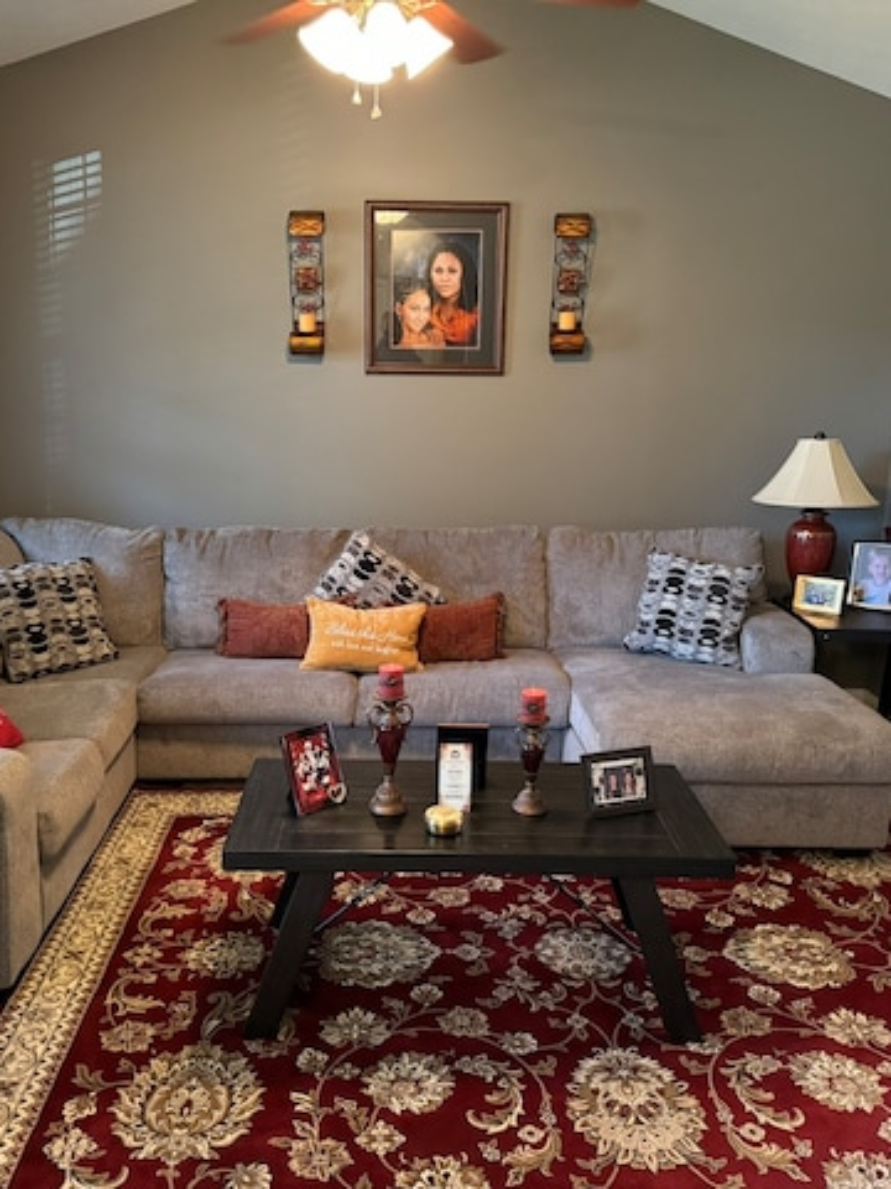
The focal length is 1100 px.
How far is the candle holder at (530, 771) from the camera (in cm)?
268.6
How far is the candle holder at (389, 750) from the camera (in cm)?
264.3
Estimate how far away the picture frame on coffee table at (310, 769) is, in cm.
266.8
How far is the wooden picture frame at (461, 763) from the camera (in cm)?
266.8
